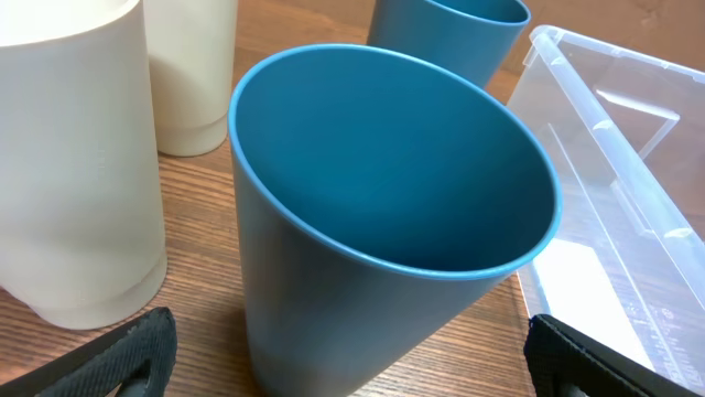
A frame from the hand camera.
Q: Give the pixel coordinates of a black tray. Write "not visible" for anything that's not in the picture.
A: not visible
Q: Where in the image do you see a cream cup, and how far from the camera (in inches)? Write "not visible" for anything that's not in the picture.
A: 72,165, 4.6 in
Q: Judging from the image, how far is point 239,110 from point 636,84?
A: approx 15.8 in
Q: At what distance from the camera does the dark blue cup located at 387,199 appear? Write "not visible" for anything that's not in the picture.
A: Close to 6.4 in.
